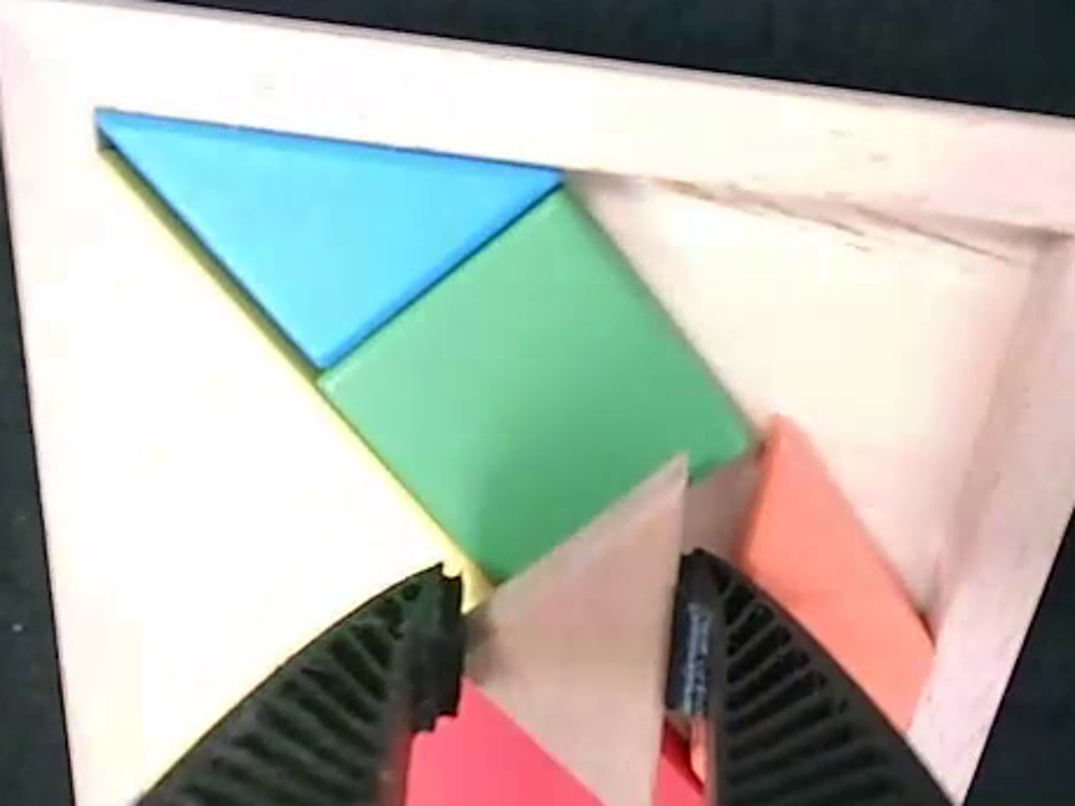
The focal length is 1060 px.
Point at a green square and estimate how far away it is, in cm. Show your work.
Location: (535, 390)
Opposite edges: (420, 500), (661, 311)
Size in the image = √((661 - 420)² + (500 - 311)²) = 306 px
Physical size ≈ 3.6 cm
Distance from the camera = focal length × physical size / size in the image = 1060 × 3.6 / 306 = 12.5 cm
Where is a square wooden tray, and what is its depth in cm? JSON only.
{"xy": [593, 106], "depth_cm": 11.0}
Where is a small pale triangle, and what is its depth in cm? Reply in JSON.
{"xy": [589, 668], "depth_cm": 11.8}
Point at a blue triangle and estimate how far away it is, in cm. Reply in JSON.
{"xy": [324, 216], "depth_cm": 11.5}
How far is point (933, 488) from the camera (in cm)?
13.0
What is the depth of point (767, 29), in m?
0.11
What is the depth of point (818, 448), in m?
0.13
